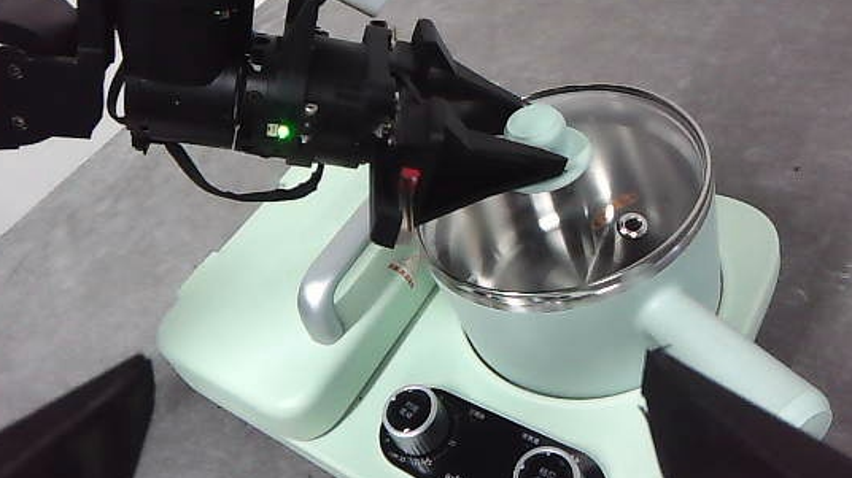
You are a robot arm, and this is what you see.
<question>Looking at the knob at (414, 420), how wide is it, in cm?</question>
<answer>About 3 centimeters across.</answer>
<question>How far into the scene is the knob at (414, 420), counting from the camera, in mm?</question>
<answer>393 millimeters, roughly.</answer>
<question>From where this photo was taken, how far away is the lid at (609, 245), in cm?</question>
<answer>Depth: 36 centimeters.</answer>
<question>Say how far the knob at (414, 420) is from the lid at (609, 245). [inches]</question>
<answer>I'd say 6 inches.</answer>
